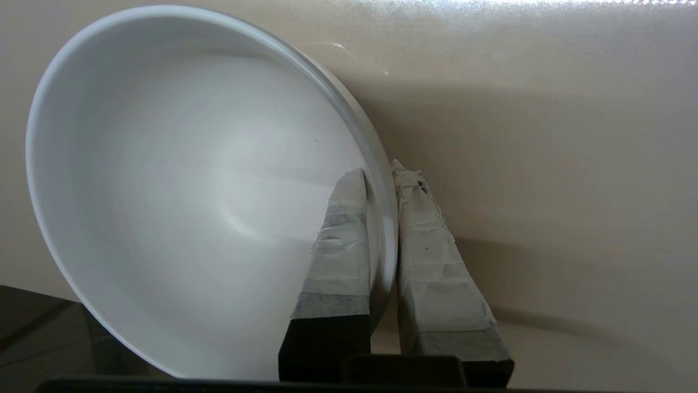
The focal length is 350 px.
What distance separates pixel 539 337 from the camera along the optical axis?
0.178 metres

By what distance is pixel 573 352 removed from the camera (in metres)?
0.177

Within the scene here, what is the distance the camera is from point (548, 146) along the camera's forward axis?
0.145 meters

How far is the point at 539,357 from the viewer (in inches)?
7.19

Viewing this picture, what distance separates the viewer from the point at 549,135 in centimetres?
14.4

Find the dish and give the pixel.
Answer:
(191,191)

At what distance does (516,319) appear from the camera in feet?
0.579

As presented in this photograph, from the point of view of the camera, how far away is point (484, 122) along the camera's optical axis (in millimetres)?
150

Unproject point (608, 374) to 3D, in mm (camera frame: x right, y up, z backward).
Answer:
(129, -88, -176)

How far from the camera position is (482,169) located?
0.158m
